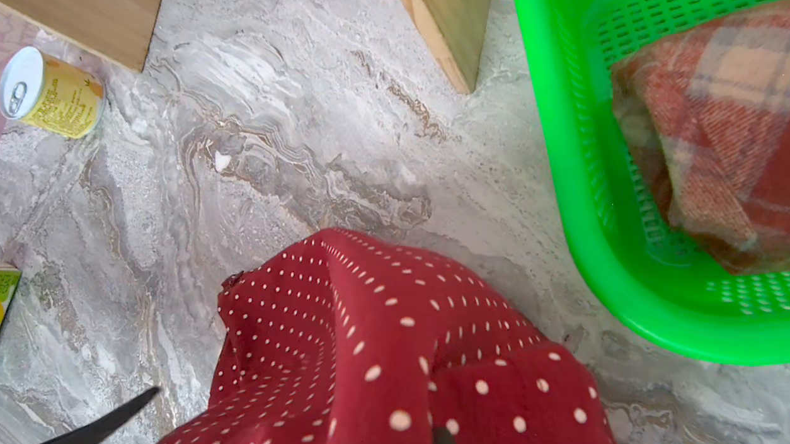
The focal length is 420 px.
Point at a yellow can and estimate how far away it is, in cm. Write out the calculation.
Location: (53, 96)
Edge pixels: (41, 127), (62, 61)
Span in pixels = √((62 − 41)² + (127 − 61)²) = 69 px
True span ≈ 7.0 cm
Depth = focal length × true span ÷ span in pixels = 420 × 7.0 ÷ 69 = 42.6 cm
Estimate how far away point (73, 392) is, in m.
0.433
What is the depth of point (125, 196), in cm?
45.5
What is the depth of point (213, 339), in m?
0.385
